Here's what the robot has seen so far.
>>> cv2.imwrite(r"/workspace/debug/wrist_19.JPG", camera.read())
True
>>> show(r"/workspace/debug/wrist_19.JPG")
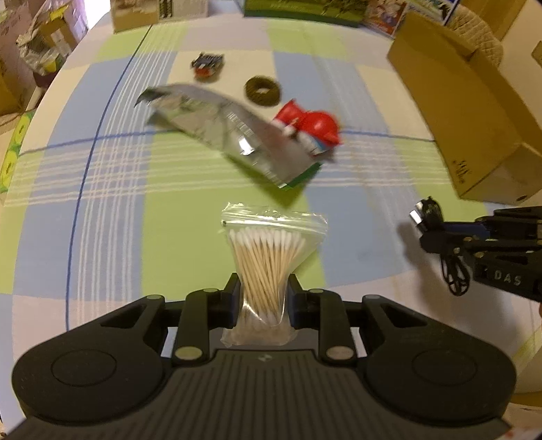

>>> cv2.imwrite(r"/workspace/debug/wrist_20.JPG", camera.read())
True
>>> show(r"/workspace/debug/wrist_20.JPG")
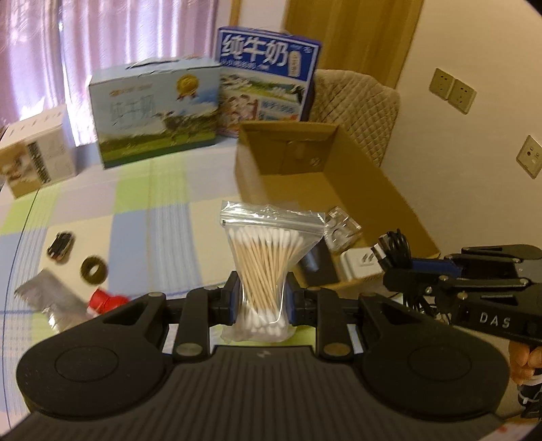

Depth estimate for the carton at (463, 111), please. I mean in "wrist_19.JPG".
10.0 inches
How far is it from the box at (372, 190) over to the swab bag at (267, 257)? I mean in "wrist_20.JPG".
13.0 inches
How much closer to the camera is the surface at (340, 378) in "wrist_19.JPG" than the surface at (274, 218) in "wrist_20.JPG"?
4.9 inches
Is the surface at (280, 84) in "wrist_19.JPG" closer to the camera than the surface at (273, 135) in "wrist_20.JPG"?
Yep
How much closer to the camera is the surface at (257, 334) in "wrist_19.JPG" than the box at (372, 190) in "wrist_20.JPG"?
11.0 inches
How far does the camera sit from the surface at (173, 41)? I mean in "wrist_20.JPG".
40.8 inches
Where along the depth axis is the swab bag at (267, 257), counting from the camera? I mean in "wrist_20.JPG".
6.2 inches
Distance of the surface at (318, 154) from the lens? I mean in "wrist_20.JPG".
20.9 inches
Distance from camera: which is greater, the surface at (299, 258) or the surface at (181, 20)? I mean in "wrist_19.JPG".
The surface at (181, 20)
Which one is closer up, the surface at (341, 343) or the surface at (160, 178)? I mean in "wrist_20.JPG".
The surface at (341, 343)
